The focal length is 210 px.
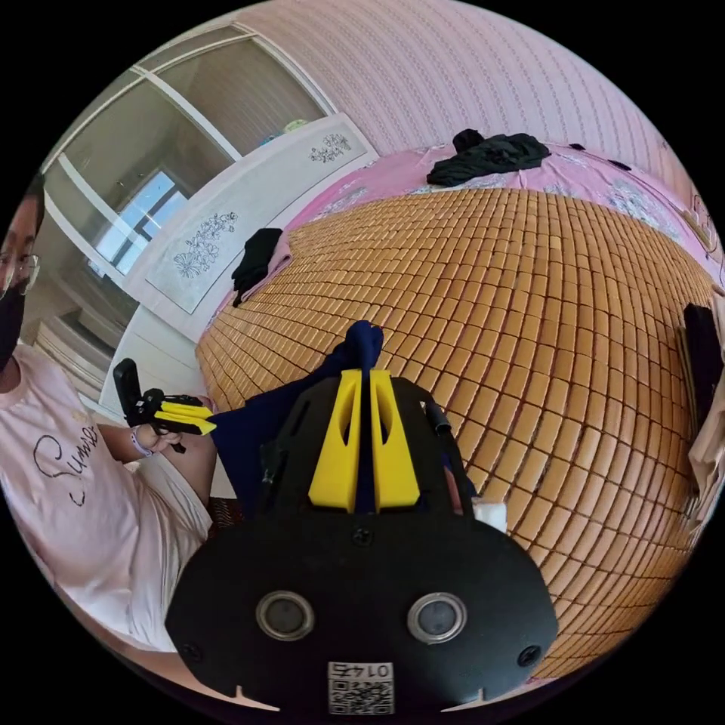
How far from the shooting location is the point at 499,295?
0.22 meters

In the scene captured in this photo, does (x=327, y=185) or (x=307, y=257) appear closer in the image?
(x=307, y=257)

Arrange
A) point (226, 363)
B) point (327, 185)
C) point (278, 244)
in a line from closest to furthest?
point (226, 363)
point (278, 244)
point (327, 185)

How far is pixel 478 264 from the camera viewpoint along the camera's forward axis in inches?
10.09

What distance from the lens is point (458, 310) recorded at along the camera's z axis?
0.24 meters

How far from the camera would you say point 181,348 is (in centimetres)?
84.0

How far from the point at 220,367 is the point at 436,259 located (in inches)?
22.51

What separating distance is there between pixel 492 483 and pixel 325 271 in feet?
1.58

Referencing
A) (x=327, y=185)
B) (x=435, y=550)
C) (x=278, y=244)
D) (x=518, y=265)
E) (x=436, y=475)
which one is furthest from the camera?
(x=327, y=185)

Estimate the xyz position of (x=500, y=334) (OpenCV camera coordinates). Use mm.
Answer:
(151, -38, 199)

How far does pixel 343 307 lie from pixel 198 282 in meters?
0.87

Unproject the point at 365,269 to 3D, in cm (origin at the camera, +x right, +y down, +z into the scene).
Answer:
(1.0, -18.7, 37.6)

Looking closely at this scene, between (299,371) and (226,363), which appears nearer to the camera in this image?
(299,371)

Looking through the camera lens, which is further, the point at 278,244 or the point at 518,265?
the point at 278,244

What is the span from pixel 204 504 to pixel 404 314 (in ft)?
1.71

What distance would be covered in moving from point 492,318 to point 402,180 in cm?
73.8

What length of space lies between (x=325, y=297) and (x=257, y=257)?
0.44 m

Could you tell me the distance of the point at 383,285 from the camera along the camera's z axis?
0.33m

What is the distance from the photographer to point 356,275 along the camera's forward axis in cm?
38.2

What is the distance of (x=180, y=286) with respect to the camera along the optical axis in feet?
2.33

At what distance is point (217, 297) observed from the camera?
83.8 centimetres

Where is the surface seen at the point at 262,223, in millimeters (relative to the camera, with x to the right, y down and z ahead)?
(-489, -727, 846)

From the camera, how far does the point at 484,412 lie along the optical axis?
0.17 meters
